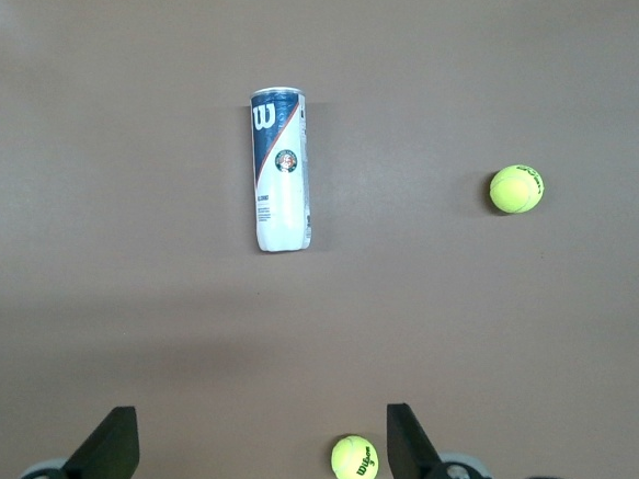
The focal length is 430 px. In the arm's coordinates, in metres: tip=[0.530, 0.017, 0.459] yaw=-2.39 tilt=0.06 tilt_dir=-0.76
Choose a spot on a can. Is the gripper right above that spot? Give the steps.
Can: at (280, 140)
Spot straight below the gripper: (281, 280)
Offset right in the picture ~ 0.001 m
Offset up in the picture ~ 0.189 m
Picture right, in the arm's axes = (cos(yaw), sin(yaw)) = (cos(-2.39), sin(-2.39)) = (-0.731, -0.683)
Picture up, in the arm's axes = (-sin(yaw), cos(yaw)) = (0.683, -0.731)
Move = offset right * picture right + offset up * picture up = 0.001 * (-0.731, -0.683) + 0.189 * (0.683, -0.731) = (0.128, -0.139) m
Target = tip + move = (0.530, 0.017) + (0.128, -0.139) = (0.658, -0.122) m
Distance to move = sqrt(0.128**2 + (-0.139)**2) = 0.189 m
Lined up (within 0.02 m)? 0.189 >= 0.02, so no
